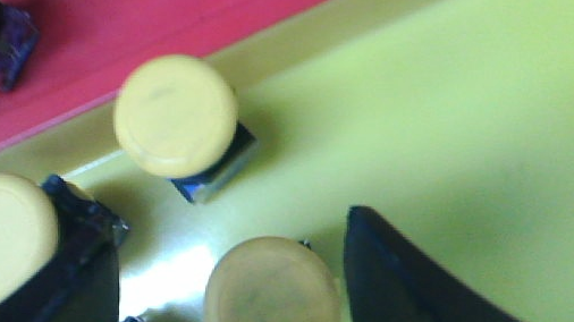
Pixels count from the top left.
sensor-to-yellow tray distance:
23.9 cm
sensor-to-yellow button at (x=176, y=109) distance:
17.1 cm
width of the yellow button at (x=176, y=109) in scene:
3.8 cm
